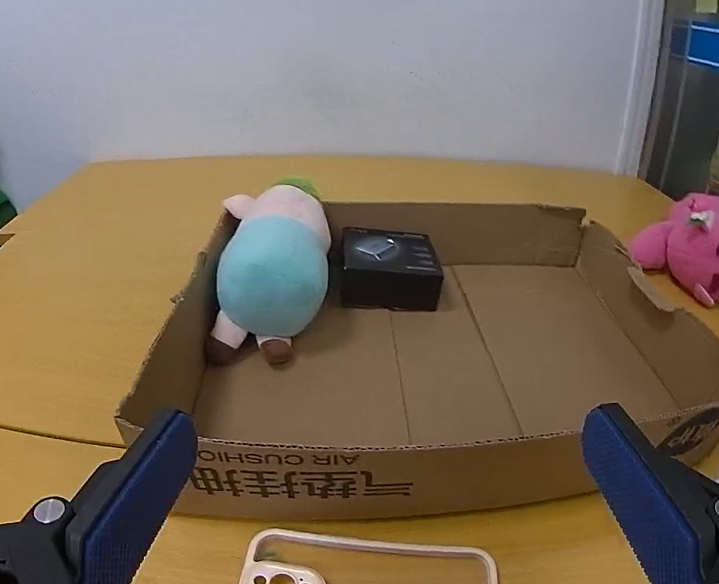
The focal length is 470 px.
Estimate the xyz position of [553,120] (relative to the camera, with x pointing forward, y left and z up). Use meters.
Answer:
(0.970, -0.452, 0.401)

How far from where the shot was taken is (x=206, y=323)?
38.7 cm

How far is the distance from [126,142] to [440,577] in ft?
3.426

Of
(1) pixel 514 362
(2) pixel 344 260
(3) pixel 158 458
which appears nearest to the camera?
(3) pixel 158 458

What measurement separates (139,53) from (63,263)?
56.1 centimetres

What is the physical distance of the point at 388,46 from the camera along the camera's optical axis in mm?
872

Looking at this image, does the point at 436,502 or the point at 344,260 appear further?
the point at 344,260

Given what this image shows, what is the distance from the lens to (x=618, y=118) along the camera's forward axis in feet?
3.173

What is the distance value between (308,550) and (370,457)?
89mm

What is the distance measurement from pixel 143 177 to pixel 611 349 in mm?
861

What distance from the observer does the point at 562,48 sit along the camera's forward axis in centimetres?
87.7

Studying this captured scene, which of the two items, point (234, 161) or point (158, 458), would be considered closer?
point (158, 458)

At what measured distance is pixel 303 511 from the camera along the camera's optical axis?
26.2 cm

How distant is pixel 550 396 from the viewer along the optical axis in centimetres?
36.8

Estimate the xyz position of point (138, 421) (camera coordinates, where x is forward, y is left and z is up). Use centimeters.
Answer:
(24.7, 13.2, -7.8)

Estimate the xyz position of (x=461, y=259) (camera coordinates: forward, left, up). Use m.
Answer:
(0.563, -0.126, 0.040)

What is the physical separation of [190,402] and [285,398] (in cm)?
7.5

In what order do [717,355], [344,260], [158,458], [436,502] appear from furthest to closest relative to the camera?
[344,260] → [717,355] → [436,502] → [158,458]

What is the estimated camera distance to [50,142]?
0.910m

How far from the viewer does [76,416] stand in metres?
0.328

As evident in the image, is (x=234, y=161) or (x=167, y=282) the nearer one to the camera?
(x=167, y=282)

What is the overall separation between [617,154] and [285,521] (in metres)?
1.142

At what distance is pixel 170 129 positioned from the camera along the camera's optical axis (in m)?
0.932
